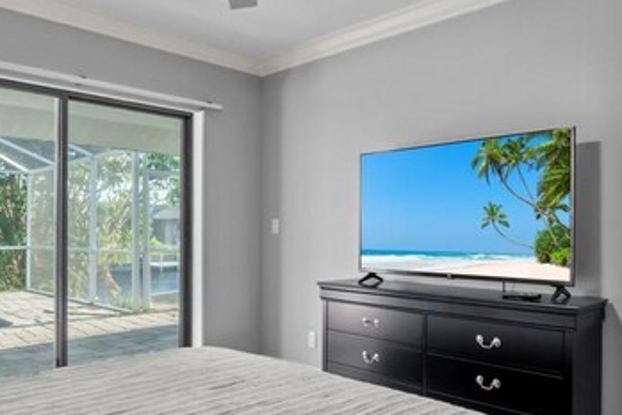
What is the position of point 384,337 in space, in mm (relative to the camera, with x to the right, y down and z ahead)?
(406, 723, 3076)

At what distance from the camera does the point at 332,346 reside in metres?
3.38

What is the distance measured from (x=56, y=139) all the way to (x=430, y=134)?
7.58 ft

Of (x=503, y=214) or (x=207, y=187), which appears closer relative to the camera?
(x=503, y=214)

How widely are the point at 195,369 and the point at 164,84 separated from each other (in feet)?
7.88

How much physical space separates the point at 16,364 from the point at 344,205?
2.31 m

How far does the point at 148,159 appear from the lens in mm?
4113

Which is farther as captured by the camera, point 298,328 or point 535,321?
point 298,328

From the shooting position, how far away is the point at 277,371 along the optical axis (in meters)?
2.15

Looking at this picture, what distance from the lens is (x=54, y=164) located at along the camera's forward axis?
3.59m

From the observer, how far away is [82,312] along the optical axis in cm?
371

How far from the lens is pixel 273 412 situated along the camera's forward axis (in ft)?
5.47

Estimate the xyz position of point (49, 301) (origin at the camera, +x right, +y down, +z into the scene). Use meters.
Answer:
(-1.62, 0.59, 3.53)

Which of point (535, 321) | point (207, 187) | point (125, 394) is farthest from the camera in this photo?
point (207, 187)

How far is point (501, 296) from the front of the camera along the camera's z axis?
2685mm

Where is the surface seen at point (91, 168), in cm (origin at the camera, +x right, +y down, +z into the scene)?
(-144, -25, 381)

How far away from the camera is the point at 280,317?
437 cm

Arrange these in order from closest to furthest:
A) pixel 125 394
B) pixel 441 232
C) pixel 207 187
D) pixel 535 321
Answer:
pixel 125 394
pixel 535 321
pixel 441 232
pixel 207 187

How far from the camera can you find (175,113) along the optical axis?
4.18 m

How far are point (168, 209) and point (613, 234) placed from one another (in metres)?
2.91

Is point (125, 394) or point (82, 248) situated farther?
point (82, 248)

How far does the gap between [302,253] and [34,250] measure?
177cm

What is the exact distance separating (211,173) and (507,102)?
7.08 feet
